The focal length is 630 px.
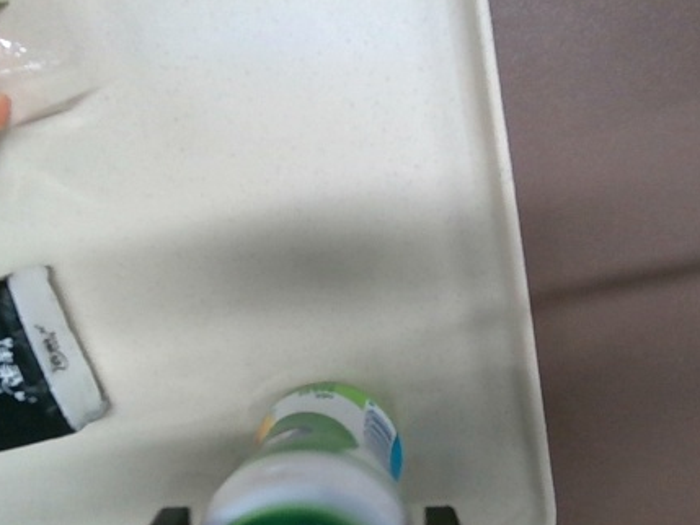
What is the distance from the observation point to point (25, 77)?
0.197 metres

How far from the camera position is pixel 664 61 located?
18.5 centimetres

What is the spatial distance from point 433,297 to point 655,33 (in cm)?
9.9

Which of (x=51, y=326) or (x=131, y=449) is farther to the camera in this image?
(x=131, y=449)

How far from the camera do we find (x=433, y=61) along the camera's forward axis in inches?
7.41

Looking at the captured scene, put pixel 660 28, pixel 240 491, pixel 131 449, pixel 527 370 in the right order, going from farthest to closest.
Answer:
pixel 131 449
pixel 527 370
pixel 660 28
pixel 240 491

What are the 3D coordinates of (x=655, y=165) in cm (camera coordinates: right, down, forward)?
(9.2, -2.9, 19.1)

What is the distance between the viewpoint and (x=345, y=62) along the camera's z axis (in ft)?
0.625

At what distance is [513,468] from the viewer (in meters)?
0.213

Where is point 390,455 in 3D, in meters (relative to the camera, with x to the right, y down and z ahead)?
(0.013, 0.061, 0.194)

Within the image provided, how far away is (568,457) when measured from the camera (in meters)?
0.214

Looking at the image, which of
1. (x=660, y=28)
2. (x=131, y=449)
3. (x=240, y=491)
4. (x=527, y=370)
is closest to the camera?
(x=240, y=491)

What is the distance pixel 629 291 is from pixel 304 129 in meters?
0.114

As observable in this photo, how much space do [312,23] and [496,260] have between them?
9.0 cm

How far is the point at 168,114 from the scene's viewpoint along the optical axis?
0.198 m

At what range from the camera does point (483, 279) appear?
200mm

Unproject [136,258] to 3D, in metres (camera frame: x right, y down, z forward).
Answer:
(-0.071, -0.001, 0.209)

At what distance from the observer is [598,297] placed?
0.201 m

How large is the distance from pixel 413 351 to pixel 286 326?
43mm

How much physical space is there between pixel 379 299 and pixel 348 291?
1.0 cm

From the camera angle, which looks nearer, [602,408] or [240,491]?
[240,491]

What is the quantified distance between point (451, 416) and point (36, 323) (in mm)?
137
